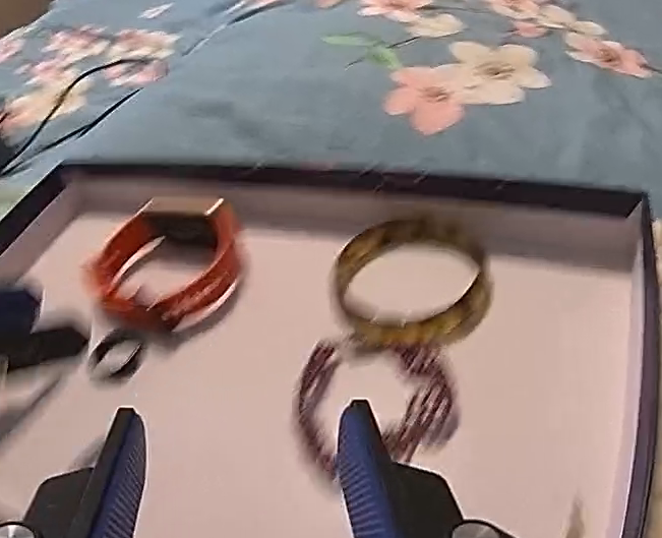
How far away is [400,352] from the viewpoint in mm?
225

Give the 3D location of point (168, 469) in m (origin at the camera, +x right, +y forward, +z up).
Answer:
(-0.055, 0.205, -0.070)

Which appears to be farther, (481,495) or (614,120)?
(614,120)

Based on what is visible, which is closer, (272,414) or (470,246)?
(272,414)

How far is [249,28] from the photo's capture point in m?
0.619

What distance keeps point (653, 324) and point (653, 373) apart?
0.022m

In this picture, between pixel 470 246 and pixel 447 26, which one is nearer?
pixel 470 246

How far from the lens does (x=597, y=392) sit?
197mm

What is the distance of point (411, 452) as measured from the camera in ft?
0.641

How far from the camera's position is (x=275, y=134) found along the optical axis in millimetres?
490

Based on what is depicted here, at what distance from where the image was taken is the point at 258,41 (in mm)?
585

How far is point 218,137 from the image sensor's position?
50.1 cm

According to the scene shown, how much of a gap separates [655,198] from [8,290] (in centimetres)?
37.3

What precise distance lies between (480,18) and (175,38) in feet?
1.603

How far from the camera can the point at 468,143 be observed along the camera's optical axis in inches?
17.13

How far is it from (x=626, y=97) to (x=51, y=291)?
1.470 ft

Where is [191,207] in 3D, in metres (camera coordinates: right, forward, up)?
(-0.062, 0.275, 0.027)

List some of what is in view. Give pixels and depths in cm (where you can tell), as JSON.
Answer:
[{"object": "small black ring", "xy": [116, 356]}, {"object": "tortoiseshell bangle", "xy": [411, 285]}, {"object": "orange smartwatch", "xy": [170, 264], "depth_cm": 28.7}, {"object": "purple beaded bracelet", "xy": [378, 397]}]
